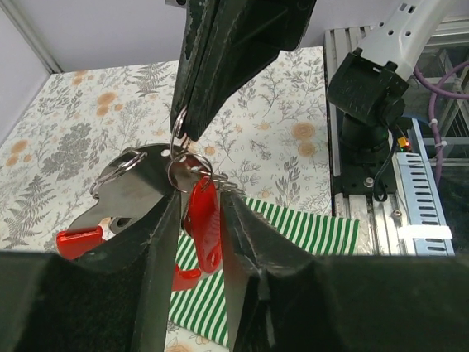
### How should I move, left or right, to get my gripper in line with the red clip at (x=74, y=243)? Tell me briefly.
With respect to the fingers, the red clip at (x=74, y=243) is located on the left.

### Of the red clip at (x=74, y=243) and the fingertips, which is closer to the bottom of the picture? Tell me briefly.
The red clip at (x=74, y=243) is closer to the bottom edge than the fingertips.

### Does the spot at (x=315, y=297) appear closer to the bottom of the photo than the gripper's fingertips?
Yes.

